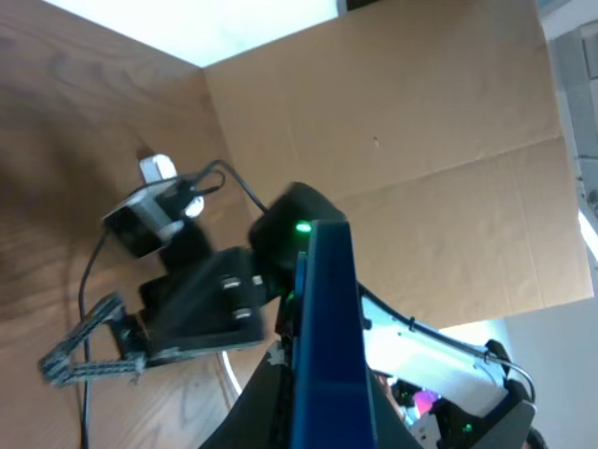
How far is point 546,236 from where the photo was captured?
0.938 m

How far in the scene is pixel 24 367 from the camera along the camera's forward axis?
0.356 metres

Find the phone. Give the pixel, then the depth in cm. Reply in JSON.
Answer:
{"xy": [328, 349], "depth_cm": 7.6}

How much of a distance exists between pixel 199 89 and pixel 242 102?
0.342ft

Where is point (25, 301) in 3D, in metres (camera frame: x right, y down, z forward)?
(-0.246, 0.069, 0.375)

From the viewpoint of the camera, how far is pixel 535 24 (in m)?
0.848

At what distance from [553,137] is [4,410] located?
3.427 feet

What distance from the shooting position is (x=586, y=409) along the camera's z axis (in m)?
3.471

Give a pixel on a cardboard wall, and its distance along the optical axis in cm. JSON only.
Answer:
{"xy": [415, 114], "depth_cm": 93.4}

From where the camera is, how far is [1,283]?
14.11 inches

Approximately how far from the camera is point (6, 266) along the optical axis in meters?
0.367

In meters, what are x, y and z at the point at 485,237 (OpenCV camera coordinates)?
(0.456, 0.032, 0.966)

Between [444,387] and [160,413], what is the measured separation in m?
0.344

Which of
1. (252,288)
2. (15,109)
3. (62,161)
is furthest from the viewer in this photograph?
(62,161)

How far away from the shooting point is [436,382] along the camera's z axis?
0.404 metres

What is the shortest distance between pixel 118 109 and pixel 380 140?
1.905 feet

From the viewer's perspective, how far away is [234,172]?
3.407 ft

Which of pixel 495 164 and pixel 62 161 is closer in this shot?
pixel 62 161
